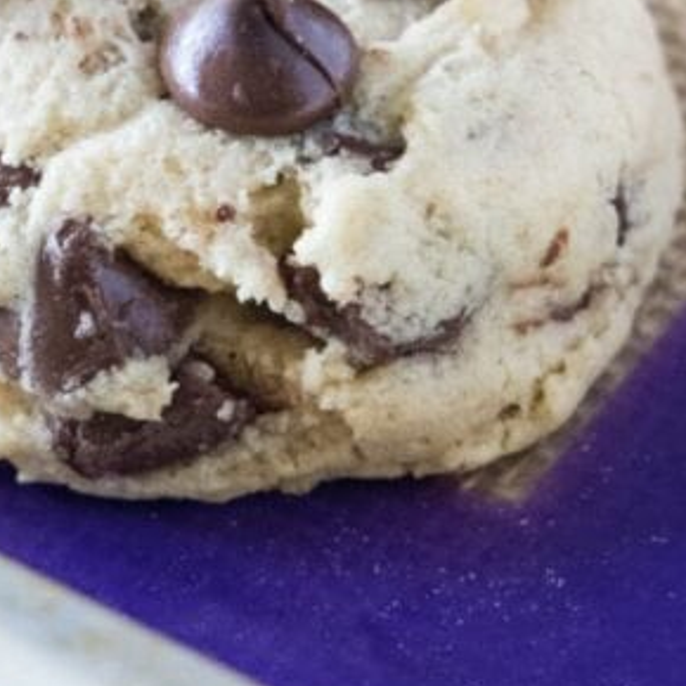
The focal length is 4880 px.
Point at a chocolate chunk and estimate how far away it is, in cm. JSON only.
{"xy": [159, 436], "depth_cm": 29.9}
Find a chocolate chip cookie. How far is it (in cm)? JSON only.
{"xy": [192, 121], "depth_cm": 30.0}
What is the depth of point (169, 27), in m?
0.31
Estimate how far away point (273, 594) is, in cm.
29.7
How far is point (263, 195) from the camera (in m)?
0.30
